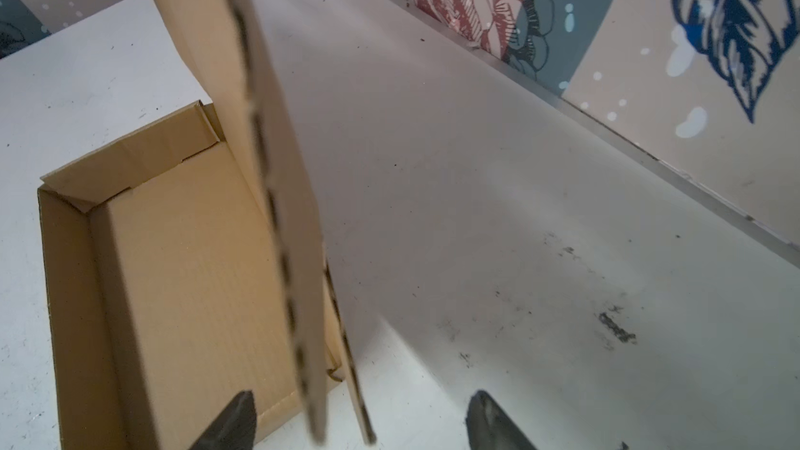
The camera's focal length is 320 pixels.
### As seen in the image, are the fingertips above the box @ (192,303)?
no

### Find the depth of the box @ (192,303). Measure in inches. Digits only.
11.3

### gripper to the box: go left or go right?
left

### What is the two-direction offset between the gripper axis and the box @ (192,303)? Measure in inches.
5.9 left, then 3.9 down

